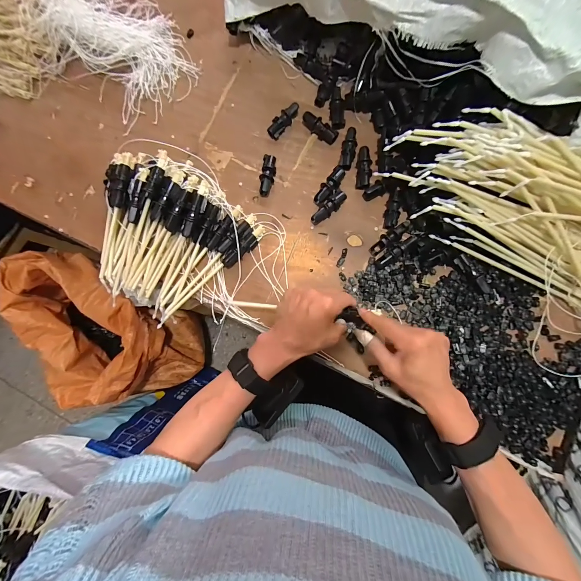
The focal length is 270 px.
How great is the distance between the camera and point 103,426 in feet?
2.041

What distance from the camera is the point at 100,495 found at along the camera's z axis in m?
0.232

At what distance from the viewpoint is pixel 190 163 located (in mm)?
465

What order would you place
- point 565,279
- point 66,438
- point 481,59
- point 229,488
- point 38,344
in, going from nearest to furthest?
point 229,488
point 481,59
point 565,279
point 66,438
point 38,344

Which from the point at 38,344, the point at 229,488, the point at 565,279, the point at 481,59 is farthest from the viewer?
the point at 38,344

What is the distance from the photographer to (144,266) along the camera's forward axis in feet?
1.408

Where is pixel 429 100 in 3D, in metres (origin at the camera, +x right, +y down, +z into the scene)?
(0.208, -0.285, 0.406)

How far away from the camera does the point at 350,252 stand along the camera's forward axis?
435mm

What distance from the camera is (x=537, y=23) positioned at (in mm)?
287

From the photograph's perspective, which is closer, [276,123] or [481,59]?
[481,59]

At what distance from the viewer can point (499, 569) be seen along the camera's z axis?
0.257 meters

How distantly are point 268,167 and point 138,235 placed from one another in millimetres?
238

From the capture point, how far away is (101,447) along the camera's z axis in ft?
1.817

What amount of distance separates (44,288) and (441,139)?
37.58 inches

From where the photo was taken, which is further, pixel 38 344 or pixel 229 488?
pixel 38 344

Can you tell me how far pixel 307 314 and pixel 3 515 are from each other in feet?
2.322

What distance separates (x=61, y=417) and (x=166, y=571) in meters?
1.303

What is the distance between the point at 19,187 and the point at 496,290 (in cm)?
81.9

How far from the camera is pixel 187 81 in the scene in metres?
0.493

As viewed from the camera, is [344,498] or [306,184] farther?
[306,184]

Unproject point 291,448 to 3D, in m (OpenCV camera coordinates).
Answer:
(0.001, 0.151, 0.257)

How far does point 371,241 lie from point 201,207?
0.269m

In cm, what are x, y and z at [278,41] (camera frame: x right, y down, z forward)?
(-2.1, -44.4, 48.2)
